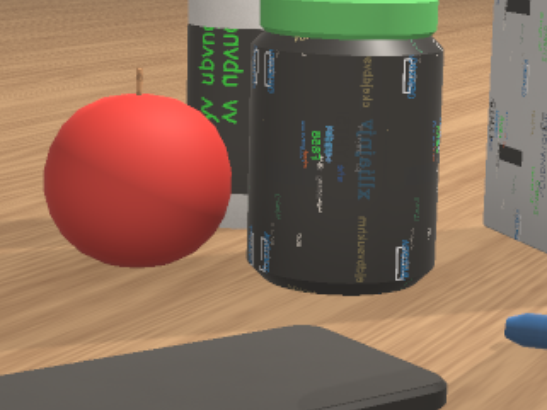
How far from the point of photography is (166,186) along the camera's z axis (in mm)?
556

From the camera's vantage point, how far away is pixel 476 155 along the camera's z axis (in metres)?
0.859

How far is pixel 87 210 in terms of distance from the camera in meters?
0.559

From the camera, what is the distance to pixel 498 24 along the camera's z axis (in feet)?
2.144

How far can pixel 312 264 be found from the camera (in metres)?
0.548

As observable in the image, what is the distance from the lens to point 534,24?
0.625 meters
